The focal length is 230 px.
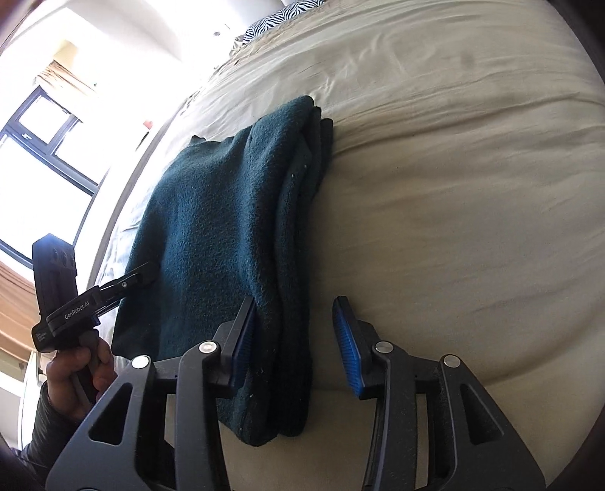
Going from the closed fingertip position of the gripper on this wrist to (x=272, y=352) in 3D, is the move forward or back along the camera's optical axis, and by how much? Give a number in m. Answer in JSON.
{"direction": "back", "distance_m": 0.027}

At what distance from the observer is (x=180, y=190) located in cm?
21.5

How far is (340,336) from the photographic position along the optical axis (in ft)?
0.31

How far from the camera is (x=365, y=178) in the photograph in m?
0.16

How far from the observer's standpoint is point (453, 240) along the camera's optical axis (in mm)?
111

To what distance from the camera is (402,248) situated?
0.418 feet

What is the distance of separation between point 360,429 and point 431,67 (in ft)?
1.08

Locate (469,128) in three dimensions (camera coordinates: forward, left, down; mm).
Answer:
(128, -133, -88)

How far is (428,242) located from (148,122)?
9.830 ft

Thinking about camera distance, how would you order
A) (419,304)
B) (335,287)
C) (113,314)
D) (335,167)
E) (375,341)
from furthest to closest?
(113,314) → (335,167) → (335,287) → (419,304) → (375,341)

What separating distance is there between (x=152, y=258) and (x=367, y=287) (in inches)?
8.28

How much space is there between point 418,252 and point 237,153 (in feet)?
0.56

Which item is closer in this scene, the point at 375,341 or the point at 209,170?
the point at 375,341

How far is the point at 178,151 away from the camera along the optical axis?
470 mm

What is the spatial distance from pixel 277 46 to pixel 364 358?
836 mm

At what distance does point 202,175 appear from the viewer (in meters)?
0.20

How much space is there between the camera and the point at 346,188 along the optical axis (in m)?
0.17

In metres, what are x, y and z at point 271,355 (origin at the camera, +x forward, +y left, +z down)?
(0.101, 0.013, 0.054)

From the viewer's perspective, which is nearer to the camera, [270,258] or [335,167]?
[270,258]

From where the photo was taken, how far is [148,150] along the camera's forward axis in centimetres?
136.6

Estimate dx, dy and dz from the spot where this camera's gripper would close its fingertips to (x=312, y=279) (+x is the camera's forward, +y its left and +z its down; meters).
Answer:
(0.022, -0.009, -0.012)

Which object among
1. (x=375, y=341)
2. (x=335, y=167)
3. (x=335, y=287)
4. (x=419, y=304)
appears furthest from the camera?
(x=335, y=167)

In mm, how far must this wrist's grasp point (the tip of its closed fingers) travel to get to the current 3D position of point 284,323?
21

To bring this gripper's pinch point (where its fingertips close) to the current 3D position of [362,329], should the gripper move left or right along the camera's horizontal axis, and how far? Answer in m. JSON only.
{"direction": "right", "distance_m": 0.025}

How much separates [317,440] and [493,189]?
0.610 feet

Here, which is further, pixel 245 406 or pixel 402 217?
pixel 402 217

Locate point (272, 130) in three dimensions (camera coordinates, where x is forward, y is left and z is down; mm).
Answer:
(171, 20, -90)
